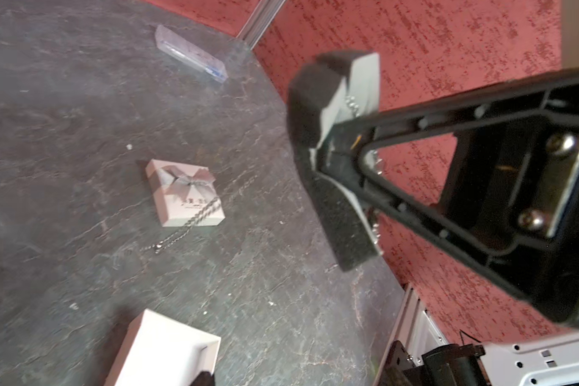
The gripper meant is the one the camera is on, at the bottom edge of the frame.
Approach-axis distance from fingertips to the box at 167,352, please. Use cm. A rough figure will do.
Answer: approximately 12 cm
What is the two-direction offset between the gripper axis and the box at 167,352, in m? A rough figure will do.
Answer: 0.12 m to the left and 0.13 m down
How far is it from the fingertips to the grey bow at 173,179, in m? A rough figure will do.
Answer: approximately 0.29 m
